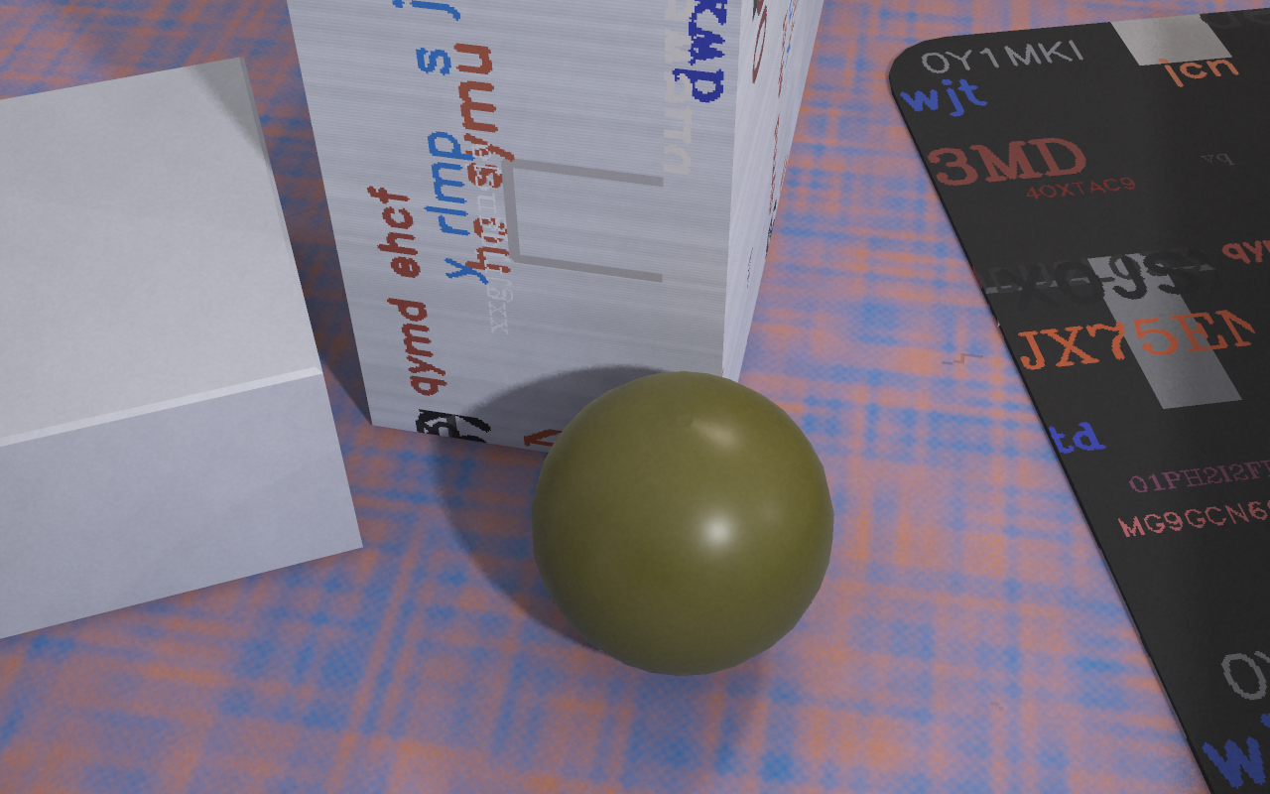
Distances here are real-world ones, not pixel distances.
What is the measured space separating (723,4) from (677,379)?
0.05 m

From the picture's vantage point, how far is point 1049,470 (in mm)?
243

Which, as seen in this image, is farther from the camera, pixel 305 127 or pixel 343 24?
pixel 305 127

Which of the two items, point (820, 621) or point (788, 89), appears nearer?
point (820, 621)

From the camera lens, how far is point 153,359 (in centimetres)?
20.4

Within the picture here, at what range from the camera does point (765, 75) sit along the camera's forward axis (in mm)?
222

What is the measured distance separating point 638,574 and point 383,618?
5.3cm

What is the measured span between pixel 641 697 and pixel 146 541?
0.08 m

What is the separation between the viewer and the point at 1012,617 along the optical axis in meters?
0.22

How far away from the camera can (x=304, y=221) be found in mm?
288

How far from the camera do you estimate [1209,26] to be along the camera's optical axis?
1.087ft

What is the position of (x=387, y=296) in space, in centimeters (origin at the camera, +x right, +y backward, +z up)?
(-3.8, -22.6, 1.6)

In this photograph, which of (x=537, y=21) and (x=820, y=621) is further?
(x=820, y=621)

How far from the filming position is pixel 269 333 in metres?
0.21

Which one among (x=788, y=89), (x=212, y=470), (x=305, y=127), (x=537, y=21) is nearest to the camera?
(x=537, y=21)

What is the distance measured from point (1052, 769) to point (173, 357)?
0.14 m

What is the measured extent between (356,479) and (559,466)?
57 mm

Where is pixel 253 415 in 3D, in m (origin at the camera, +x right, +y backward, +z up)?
(-0.053, -0.205, -0.003)

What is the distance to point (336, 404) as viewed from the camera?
25.4cm

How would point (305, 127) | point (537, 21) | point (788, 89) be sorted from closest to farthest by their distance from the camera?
point (537, 21) < point (788, 89) < point (305, 127)

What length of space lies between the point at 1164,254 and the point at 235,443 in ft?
0.57

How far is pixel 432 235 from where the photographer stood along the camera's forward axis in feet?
0.70

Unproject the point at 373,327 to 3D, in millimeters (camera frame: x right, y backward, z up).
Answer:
(-41, -232, 11)
